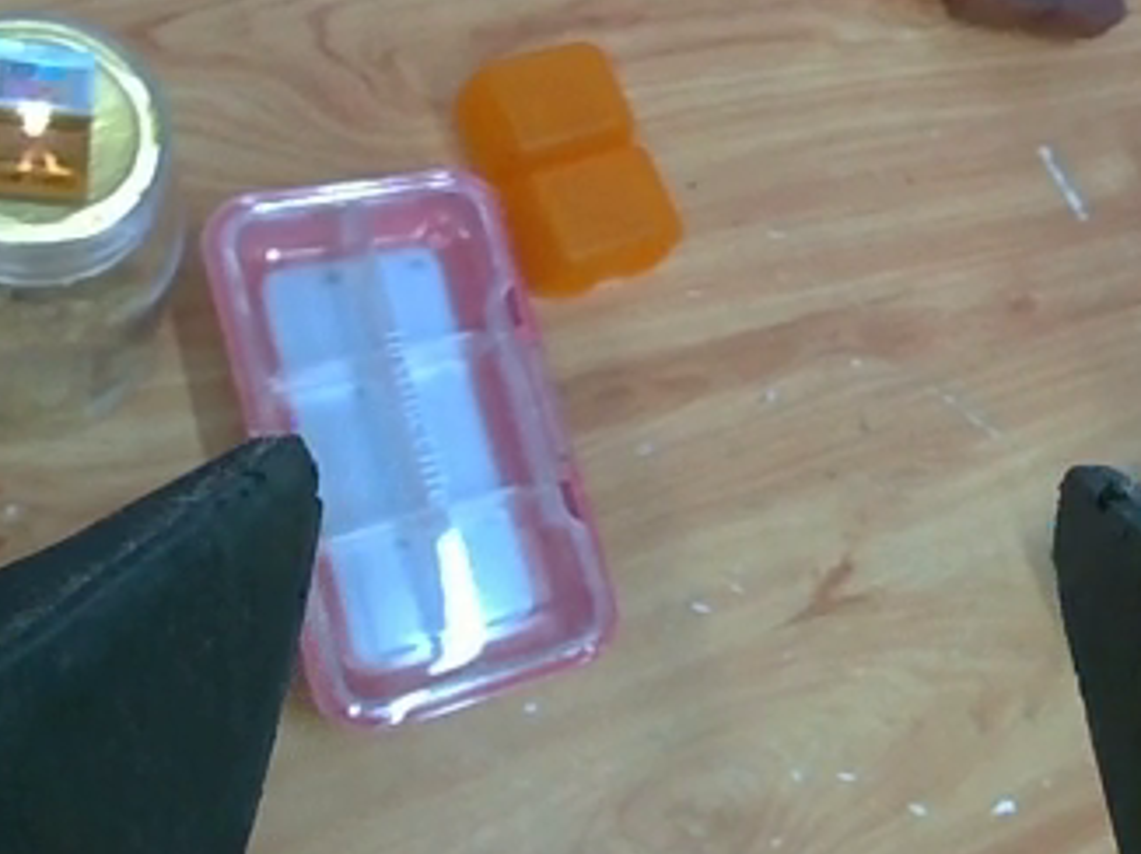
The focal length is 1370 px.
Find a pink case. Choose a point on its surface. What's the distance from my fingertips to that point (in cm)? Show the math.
Where the fingertips would meet: at (669, 487), depth ≈ 14.9 cm
Pink case: at (369, 302), depth ≈ 30.3 cm
Forward = object depth - fingertip depth = 30.3 - 14.9 = 15.4 cm
Right of the fingertips ≈ -6.7 cm
Down from the fingertips ≈ -2.2 cm
Total distance = √(forward² + right² + down²) = √(15.4² + (-6.7)² + (-2.2)²) = 16.9 cm
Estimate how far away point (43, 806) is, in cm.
9.0
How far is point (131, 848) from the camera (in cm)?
10.4
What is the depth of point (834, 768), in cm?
32.9
